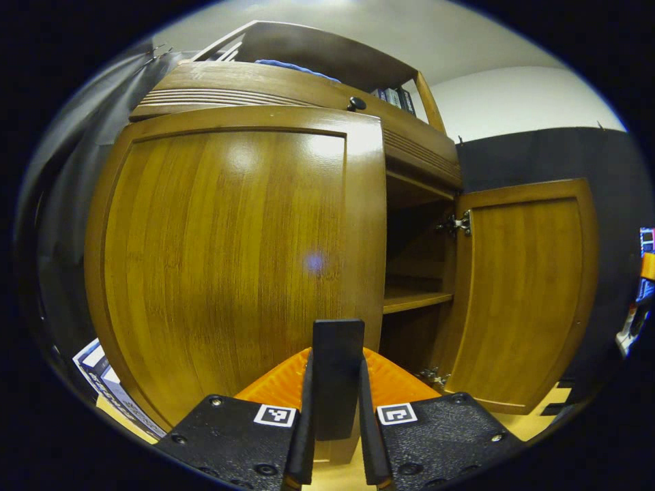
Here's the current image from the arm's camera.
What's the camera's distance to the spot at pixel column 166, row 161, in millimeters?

Close to 137mm.

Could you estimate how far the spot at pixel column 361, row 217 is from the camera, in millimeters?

Maybe 166mm.

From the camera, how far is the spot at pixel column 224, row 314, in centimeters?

It's about 14.0cm away.

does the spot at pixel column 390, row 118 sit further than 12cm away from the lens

yes

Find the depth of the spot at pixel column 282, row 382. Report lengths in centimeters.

Maybe 9.4cm.

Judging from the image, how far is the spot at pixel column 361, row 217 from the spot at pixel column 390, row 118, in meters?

About 0.238m, straight-line.

